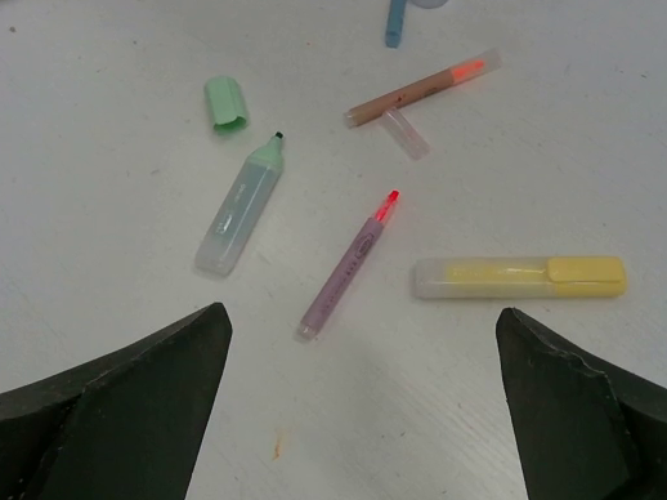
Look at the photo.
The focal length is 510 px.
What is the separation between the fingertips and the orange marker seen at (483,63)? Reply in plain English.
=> 0.270 meters, roughly.
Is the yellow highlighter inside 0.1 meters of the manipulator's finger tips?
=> no
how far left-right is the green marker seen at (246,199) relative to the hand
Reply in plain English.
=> Something like 0.079 meters to the left.
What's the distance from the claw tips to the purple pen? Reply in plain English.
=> 0.158 meters.
